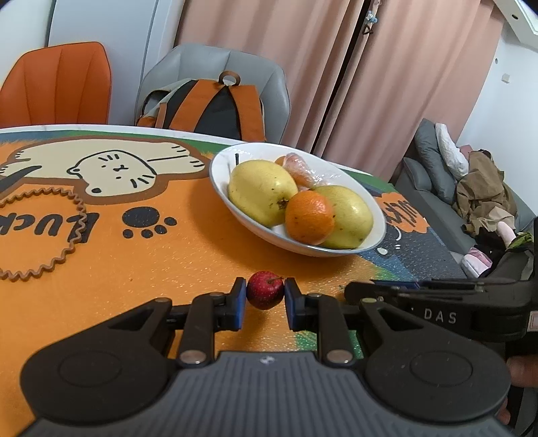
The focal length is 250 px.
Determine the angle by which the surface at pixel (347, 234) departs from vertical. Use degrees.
20
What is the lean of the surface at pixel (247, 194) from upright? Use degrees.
24
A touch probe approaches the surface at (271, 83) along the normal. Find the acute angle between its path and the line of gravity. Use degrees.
54
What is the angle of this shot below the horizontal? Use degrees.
35
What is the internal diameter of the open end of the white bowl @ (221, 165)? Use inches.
7.6
